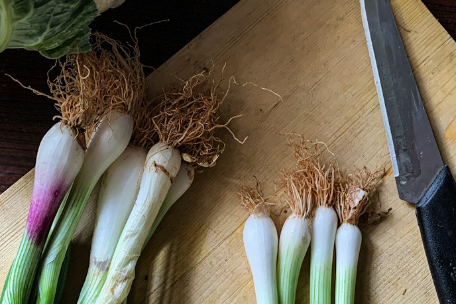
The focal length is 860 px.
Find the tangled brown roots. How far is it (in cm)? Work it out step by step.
Pixel: (99, 83)
Edge pixels: (59, 111), (138, 56)
Size in the image = sqrt((138 - 59)^2 + (111 - 56)^2) = 96 px
True size ≈ 4.3 cm
Depth = focal length * true size / size in the image = 860 * 4.3 / 96 = 38.5 cm
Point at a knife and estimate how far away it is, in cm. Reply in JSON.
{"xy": [435, 204], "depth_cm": 39.8}
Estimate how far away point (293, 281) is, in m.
0.396
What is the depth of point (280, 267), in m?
0.394
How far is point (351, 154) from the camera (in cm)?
41.2
